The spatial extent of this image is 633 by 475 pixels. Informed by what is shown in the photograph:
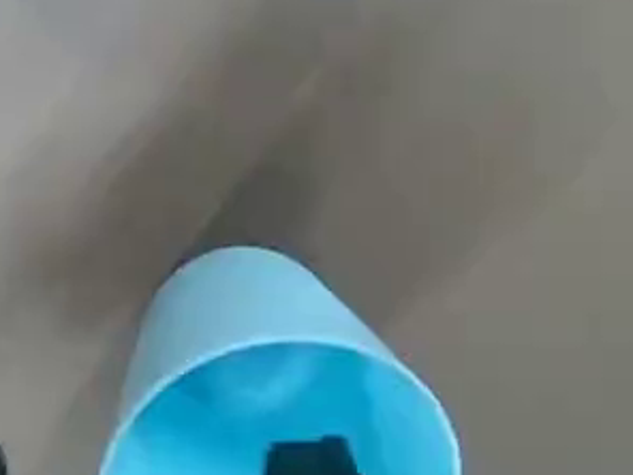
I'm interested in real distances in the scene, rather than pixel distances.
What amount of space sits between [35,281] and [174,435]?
60mm

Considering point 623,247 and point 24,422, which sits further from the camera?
point 623,247

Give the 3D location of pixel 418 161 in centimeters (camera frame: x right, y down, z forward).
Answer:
(2.9, -2.2, 24.8)

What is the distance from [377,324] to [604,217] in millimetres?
76

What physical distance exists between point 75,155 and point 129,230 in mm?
27

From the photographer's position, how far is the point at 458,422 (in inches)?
11.00

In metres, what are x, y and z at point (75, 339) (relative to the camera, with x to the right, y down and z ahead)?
(-0.072, 0.031, 0.243)

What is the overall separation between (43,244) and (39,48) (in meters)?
0.06

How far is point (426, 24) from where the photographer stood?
236 millimetres

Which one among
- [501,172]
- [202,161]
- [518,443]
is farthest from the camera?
[518,443]

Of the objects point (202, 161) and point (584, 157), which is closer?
point (202, 161)

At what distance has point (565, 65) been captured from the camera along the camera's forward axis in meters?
0.25

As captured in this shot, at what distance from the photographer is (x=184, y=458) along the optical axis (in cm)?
22.3

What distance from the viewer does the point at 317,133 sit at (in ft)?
0.79

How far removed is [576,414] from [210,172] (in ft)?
0.48

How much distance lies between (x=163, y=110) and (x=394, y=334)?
3.95 inches

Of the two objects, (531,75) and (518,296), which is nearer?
(531,75)

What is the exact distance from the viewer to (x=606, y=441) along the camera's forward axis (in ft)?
0.96

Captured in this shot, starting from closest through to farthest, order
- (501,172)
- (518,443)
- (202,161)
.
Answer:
(202,161) < (501,172) < (518,443)

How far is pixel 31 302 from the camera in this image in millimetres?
237

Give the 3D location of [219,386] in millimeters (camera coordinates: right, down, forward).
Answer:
(-30, 45, 250)

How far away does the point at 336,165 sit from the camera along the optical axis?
24.3 cm

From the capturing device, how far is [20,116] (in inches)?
8.63
